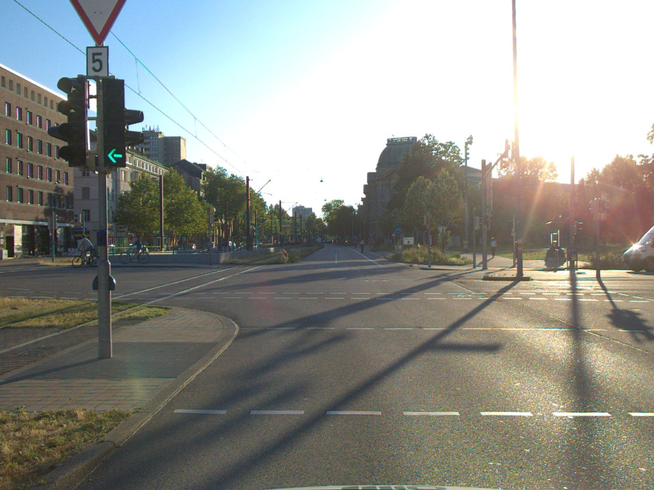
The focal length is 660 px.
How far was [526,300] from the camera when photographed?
17.0 metres

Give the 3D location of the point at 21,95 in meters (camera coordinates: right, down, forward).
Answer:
(-36.42, -17.00, 80.42)

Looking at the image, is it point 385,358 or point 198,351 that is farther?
point 198,351

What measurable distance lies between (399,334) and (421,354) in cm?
190

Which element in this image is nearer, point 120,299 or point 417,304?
point 417,304

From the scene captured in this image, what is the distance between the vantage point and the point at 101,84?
8.67m

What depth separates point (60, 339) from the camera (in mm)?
10998

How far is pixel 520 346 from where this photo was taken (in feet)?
31.8

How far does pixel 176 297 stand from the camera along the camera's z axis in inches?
752

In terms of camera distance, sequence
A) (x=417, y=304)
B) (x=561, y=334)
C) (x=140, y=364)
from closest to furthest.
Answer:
(x=140, y=364)
(x=561, y=334)
(x=417, y=304)

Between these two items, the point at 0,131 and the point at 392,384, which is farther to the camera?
the point at 0,131

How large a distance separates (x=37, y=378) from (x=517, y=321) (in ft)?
28.9

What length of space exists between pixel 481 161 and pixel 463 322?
94.7 ft

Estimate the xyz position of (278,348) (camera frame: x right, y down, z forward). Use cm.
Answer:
(-70, 143, 956)

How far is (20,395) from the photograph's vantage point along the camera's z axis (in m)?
6.73

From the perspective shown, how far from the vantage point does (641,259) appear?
112 ft

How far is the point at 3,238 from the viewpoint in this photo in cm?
7562

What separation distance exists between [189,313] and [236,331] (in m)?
3.17

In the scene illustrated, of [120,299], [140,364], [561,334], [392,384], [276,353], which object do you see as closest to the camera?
[392,384]

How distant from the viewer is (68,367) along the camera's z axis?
27.1 ft

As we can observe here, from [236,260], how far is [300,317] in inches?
1307

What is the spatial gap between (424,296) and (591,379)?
11.3m

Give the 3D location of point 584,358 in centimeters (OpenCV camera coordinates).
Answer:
(344, 145, 869)
